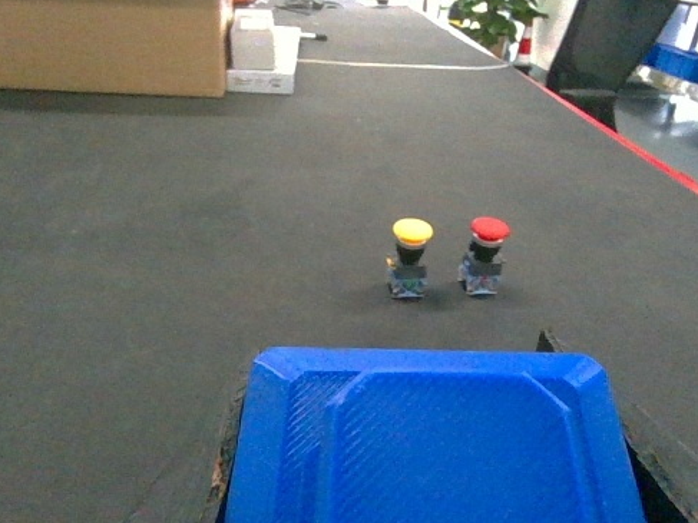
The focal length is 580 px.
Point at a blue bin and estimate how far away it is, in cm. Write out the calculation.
Location: (432, 460)
Opposite edges: (234, 457), (628, 457)
Span in the image = 628 − 234 = 394 px
Real span ≈ 4.8 cm
Depth = focal length × real span / span in the image = 580 × 4.8 / 394 = 7.1 cm
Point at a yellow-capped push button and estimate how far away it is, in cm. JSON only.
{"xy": [410, 255], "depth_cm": 57.6}
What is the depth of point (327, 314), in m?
0.572
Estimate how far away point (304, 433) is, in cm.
7.0
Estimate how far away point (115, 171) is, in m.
0.840
